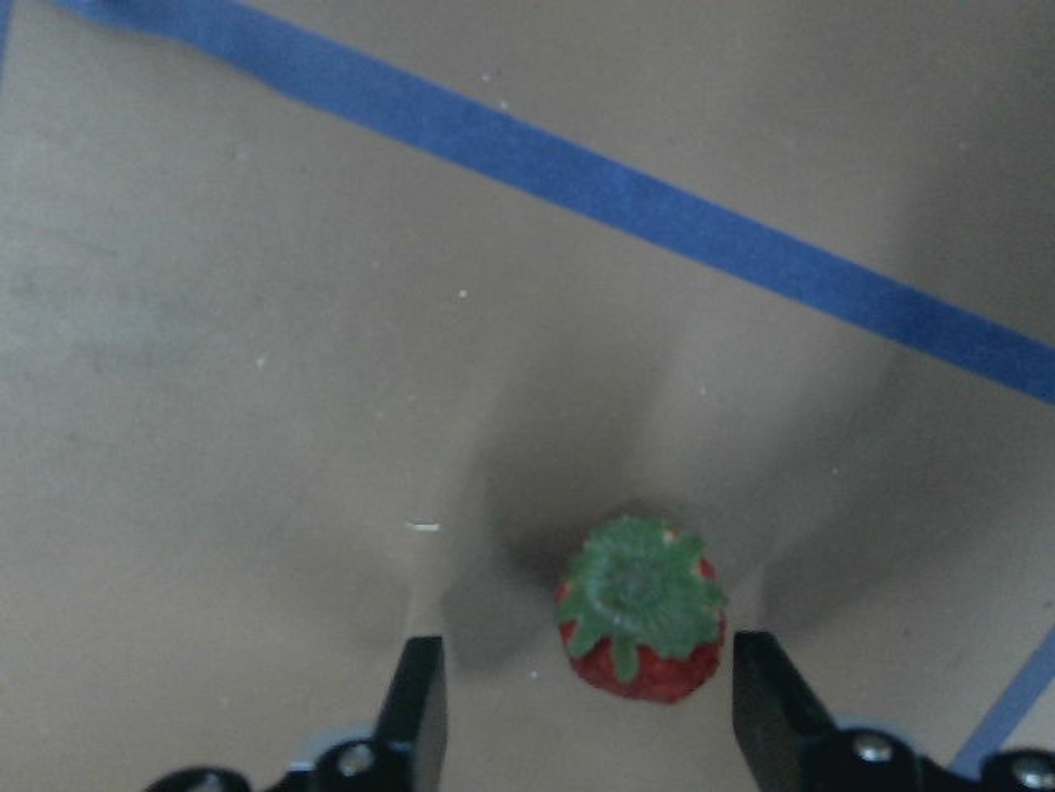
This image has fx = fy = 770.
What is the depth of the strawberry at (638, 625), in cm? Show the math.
Actual size ~ 3.4 cm
Endpoints: (629, 696), (653, 519)
Apparent size = sqrt((653 - 629)**2 + (696 - 519)**2) = 179 px
Distance = focal length * actual size / apparent size = 770 * 3.4 / 179 = 14.6 cm
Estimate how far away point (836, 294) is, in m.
0.139
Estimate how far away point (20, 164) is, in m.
0.118
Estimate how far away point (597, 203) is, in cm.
12.9
